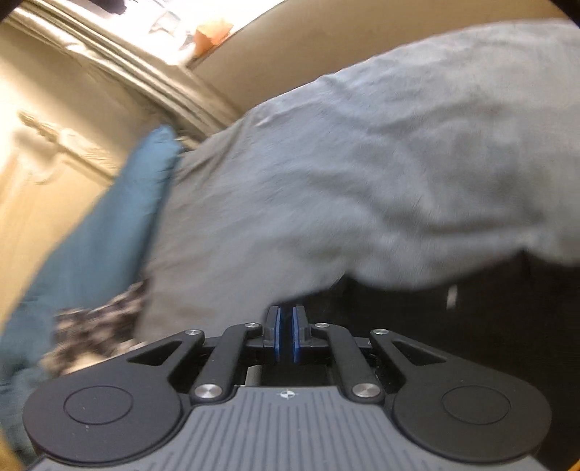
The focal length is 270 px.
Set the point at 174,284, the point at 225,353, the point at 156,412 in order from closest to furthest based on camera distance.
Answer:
the point at 156,412 → the point at 225,353 → the point at 174,284

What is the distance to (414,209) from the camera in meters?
0.261

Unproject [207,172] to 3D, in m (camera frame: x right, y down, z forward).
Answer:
(-0.197, -0.182, 0.627)

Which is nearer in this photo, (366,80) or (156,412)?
(156,412)

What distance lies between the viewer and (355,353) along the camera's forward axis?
0.075 metres

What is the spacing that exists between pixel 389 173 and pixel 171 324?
44.8 centimetres

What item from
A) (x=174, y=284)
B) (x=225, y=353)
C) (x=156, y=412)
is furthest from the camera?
(x=174, y=284)

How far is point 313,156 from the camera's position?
402mm

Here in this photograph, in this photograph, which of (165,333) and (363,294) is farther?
(165,333)

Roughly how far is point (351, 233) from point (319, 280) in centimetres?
6.4

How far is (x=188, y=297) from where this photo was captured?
0.460 metres

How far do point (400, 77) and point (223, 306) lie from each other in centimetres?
46.5

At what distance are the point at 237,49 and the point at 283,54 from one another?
0.226 meters

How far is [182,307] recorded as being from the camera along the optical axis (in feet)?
1.512

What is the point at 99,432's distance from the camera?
0.031m

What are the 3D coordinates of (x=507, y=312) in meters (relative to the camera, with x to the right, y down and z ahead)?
(0.182, 0.055, 0.164)

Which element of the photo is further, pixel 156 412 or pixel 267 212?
pixel 267 212

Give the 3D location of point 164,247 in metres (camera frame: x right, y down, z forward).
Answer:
(-0.303, 0.003, 0.617)

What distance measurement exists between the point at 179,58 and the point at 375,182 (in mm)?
1439

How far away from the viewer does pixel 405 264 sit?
24.5cm

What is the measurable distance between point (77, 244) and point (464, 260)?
0.979m

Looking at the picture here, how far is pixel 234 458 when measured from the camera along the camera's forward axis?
3.4 centimetres

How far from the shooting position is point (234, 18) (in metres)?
0.990
